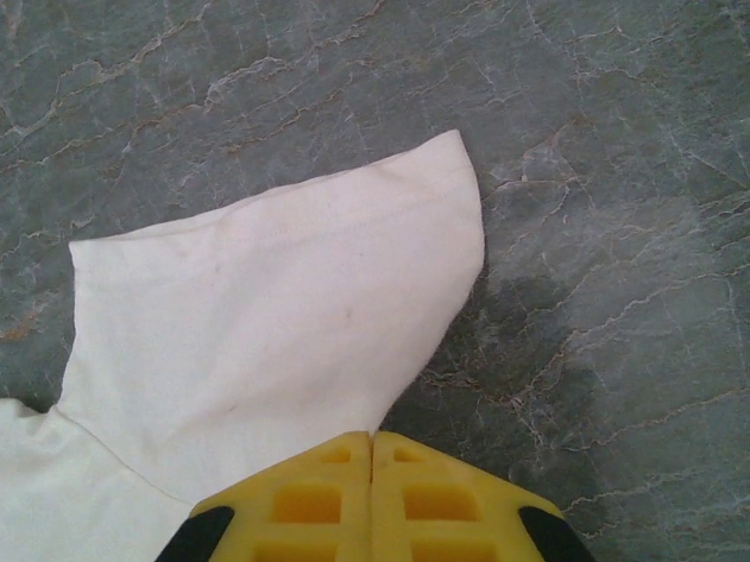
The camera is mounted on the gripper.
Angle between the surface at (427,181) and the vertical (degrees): 83
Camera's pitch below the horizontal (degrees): 72
